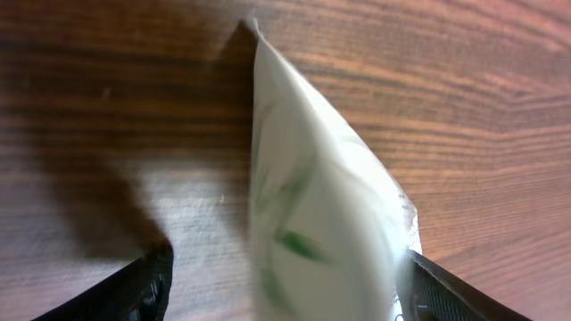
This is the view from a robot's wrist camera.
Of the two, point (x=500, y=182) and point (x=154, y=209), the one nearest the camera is point (x=154, y=209).
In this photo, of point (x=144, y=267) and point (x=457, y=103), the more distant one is point (x=457, y=103).
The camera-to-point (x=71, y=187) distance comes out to 3.0 in.
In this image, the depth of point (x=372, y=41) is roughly 3.5 in.
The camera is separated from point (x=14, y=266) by 3.1 in.
